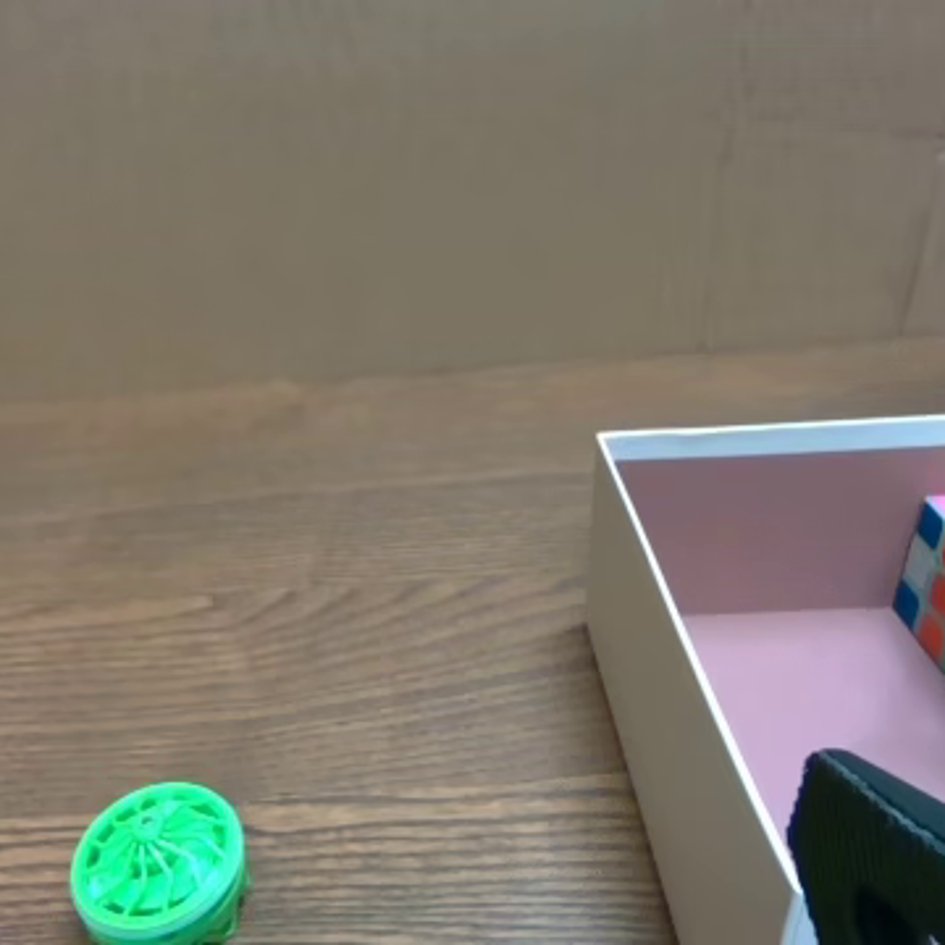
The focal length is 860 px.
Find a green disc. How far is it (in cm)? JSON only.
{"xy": [161, 849], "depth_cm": 25.0}
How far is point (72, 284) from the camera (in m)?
0.564
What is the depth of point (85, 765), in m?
0.313
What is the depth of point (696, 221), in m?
0.560
